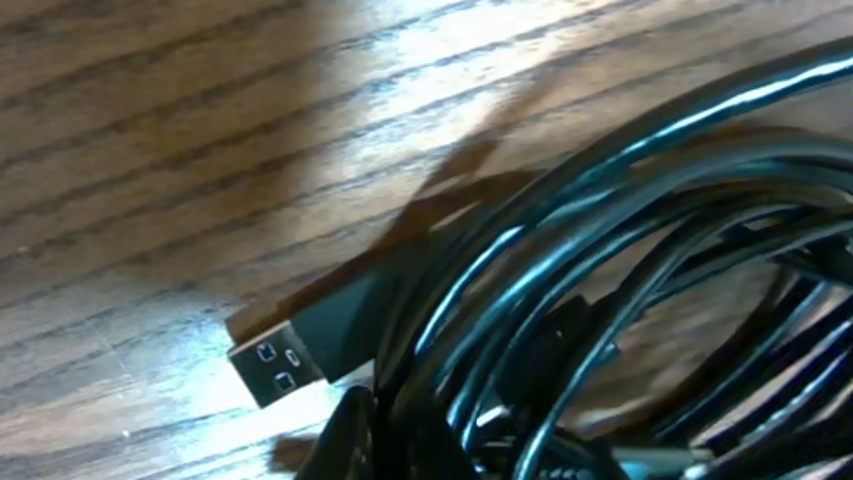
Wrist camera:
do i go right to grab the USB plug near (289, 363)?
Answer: No
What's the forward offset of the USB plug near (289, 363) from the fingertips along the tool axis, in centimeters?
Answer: 1.0 centimeters more.
